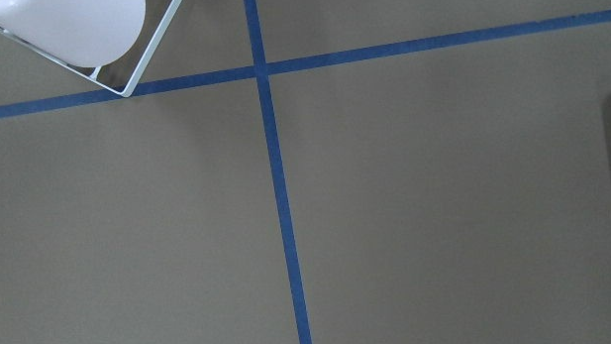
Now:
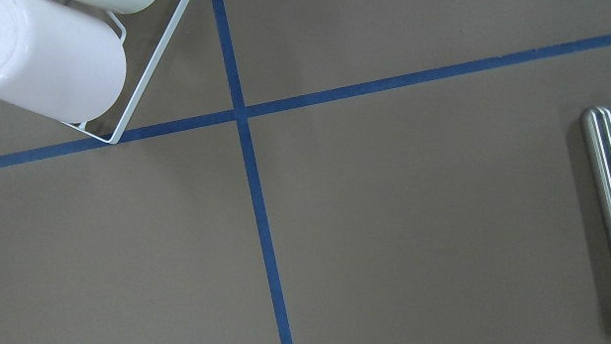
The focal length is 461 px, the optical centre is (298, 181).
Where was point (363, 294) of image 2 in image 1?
[382, 265]
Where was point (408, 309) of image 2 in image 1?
[427, 283]
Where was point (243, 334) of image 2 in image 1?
[255, 301]
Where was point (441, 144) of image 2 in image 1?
[471, 111]
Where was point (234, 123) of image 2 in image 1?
[253, 80]
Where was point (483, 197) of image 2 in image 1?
[512, 170]
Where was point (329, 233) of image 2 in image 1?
[349, 200]
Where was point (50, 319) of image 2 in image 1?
[56, 277]
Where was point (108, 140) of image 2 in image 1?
[120, 92]
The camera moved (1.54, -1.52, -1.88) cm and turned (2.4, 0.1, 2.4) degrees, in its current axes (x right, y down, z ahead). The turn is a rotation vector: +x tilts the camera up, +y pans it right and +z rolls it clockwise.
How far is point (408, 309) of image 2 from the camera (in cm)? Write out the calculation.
Same point in image 1: (427, 283)
Lens distortion: small
With the camera's turn undone = (427, 283) rotated by (-2.4, -0.1, -2.4) degrees = (432, 298)
Disparity in x = 432 − 408 = 24 px
Pixels from centre = 432 − 298 = 134 px
Depth = (focal length × move right − pixels from centre × move ahead) / disparity = (461 × 1.54 − 134 × (-1.88)) / 24 = (709.94 − (-251.92)) / 24 = 961.86 / 24 = 40.1 cm
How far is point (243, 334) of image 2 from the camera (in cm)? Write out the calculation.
Same point in image 1: (255, 301)
Lens distortion: small
With the camera's turn undone = (255, 301) rotated by (-2.4, -0.1, -2.4) degrees = (259, 324)
Disparity in x = 259 − 243 = 16 px
Pixels from centre = 259 − 298 = -39 px
Depth = (focal length × move right − pixels from centre × move ahead) / disparity = (461 × 1.54 − (-39) × (-1.88)) / 16 = (709.94 − 73.32) / 16 = 636.62 / 16 = 39.8 cm
